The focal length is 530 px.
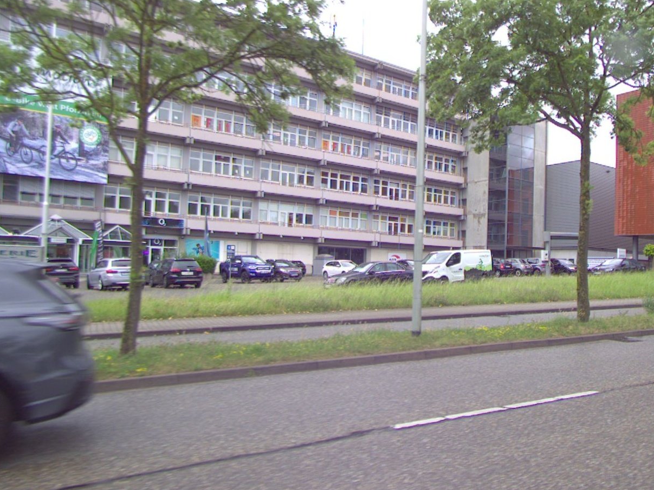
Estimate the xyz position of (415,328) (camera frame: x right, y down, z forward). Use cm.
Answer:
(173, 156, 1026)

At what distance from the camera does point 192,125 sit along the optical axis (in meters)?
53.9

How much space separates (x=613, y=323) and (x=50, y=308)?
11431 millimetres

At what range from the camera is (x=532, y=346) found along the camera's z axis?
956 centimetres

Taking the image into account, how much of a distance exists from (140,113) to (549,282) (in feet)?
65.0

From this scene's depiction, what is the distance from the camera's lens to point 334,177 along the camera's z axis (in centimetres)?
6366

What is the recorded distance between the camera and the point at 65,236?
4332 centimetres

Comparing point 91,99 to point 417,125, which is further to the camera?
point 417,125

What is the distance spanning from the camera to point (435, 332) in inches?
400

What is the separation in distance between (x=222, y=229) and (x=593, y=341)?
48.9 metres

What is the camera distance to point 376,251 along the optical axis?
218 feet

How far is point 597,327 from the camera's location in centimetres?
1122

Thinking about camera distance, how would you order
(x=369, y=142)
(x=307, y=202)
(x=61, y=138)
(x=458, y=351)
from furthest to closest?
(x=369, y=142), (x=307, y=202), (x=61, y=138), (x=458, y=351)

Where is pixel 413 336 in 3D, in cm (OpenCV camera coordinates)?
(162, 164, 984)

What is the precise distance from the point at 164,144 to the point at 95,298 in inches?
2052

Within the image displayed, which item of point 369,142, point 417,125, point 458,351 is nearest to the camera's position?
point 458,351

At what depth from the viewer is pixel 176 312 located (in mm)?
5080

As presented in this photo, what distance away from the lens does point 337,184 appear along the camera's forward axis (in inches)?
2466

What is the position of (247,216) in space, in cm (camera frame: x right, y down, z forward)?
(-827, -287, 5801)

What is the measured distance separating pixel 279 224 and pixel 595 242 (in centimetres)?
4196

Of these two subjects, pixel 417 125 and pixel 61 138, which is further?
pixel 61 138

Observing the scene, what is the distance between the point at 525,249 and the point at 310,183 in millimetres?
33117

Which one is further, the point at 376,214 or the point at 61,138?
the point at 376,214
